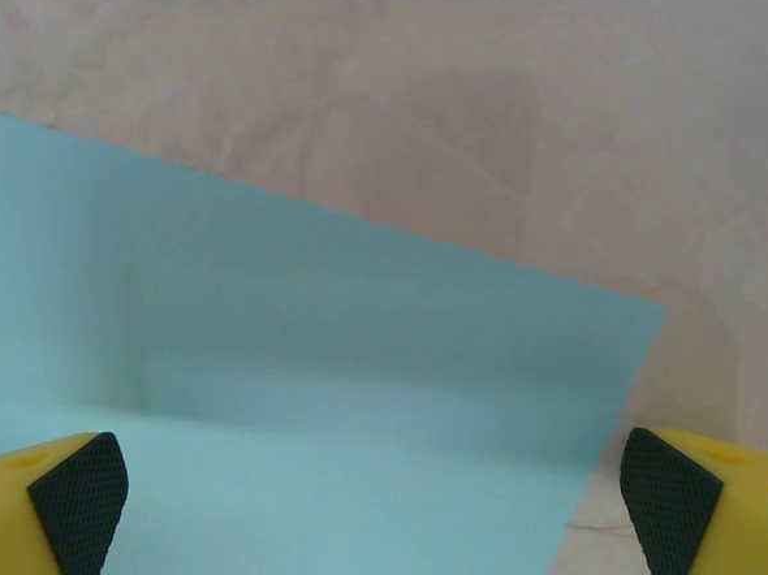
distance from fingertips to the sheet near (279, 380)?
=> 2 cm
